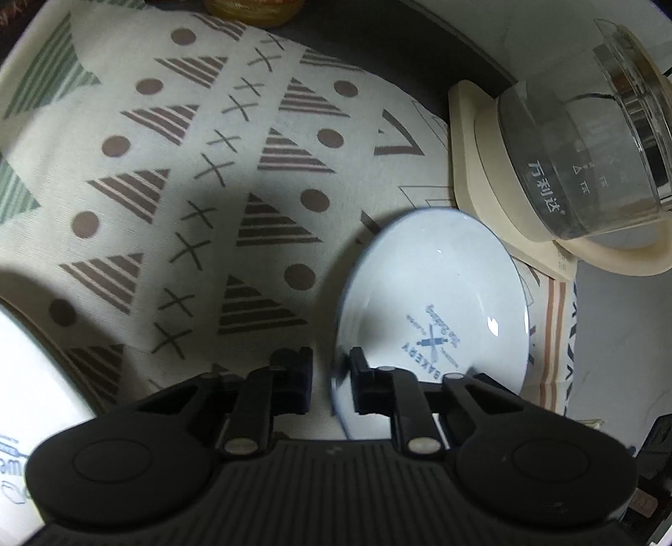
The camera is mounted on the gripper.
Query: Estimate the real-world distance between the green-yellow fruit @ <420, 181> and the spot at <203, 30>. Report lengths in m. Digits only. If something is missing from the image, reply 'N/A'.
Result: N/A
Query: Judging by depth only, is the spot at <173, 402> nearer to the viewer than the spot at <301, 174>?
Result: yes
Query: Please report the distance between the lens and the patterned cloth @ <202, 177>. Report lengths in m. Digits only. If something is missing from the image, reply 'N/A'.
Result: 0.152
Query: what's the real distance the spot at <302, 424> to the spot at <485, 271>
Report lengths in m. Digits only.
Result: 0.163
